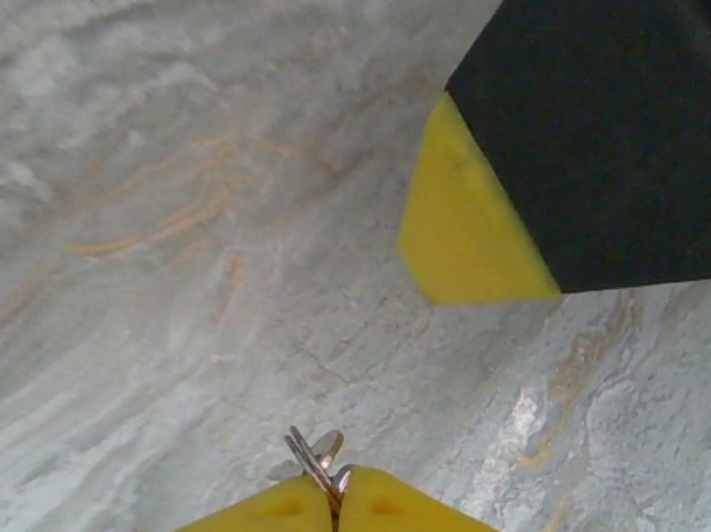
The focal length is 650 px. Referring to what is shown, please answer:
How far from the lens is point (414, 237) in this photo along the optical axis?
12.0cm

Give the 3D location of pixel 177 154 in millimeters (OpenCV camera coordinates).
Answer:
(-58, -36, 209)

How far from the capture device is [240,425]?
19.4 cm

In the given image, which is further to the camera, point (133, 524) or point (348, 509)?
point (133, 524)

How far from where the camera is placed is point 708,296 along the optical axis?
25.0 centimetres

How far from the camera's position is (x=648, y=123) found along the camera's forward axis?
0.281ft

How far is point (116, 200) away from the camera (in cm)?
20.0

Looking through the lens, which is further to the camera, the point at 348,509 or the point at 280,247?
the point at 280,247

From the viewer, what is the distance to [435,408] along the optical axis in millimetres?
212

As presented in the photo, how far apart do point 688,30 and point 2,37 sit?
201 millimetres

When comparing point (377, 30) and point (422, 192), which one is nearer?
point (422, 192)

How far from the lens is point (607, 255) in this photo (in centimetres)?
9.0

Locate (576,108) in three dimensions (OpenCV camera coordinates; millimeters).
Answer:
(30, -21, 89)

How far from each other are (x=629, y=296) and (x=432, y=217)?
0.516ft

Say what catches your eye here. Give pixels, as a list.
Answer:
- key [316,456]

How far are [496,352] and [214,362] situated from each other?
9.4 centimetres

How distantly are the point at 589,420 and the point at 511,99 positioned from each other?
16.3cm

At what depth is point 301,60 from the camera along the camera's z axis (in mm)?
229
